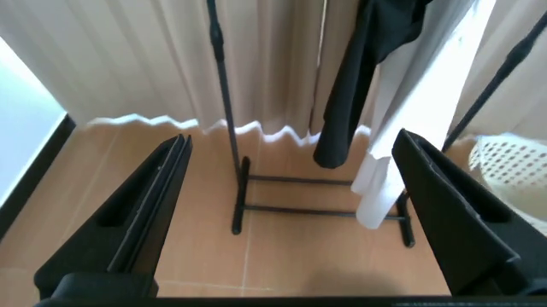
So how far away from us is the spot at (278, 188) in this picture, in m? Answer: 1.317 m
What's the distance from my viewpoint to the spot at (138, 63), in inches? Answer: 46.1 in
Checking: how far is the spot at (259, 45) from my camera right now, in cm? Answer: 108.3 cm
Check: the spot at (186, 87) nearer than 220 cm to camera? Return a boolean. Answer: true
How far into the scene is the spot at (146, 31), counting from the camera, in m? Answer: 1.037 m
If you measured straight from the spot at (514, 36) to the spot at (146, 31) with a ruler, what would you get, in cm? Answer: 132.3 cm
